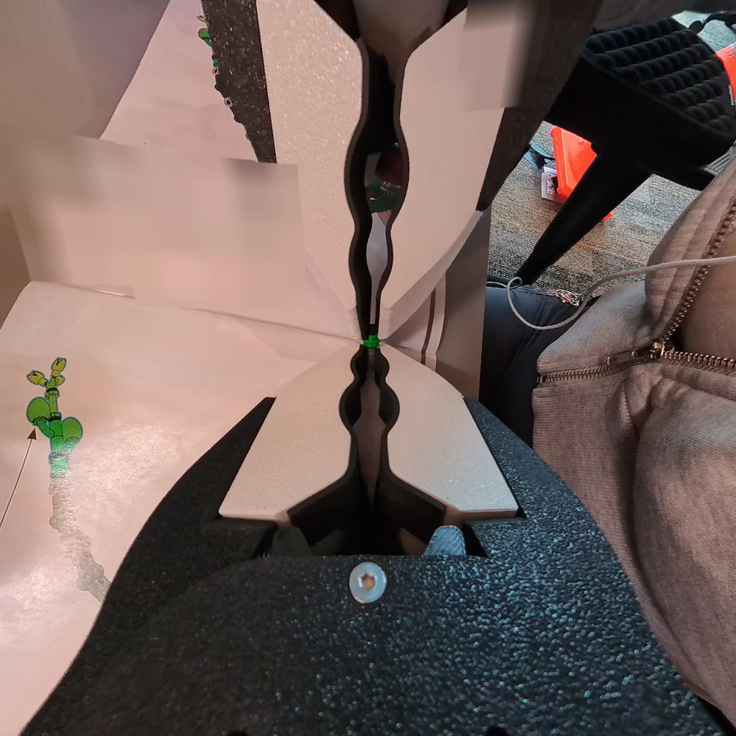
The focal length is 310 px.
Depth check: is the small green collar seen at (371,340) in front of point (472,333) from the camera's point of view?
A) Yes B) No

A

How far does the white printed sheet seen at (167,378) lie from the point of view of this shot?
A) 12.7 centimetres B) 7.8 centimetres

A

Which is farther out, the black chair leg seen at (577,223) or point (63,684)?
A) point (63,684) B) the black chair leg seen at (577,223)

B

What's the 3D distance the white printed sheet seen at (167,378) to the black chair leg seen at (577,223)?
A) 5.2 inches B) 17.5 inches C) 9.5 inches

B

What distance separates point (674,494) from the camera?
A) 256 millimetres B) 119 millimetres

B

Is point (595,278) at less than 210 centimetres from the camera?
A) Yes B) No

A

